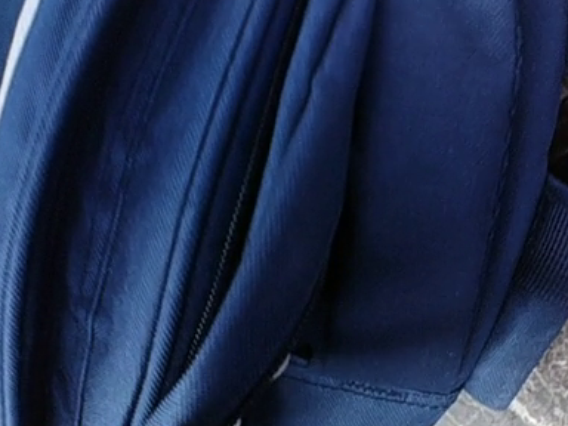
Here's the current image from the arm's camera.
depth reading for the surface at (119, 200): 4.2 inches
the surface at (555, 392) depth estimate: 5.7 inches
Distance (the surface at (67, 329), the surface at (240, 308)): 2.0 inches
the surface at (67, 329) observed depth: 4.6 inches
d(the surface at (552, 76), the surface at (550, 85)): 0.1 inches
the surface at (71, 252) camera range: 4.4 inches
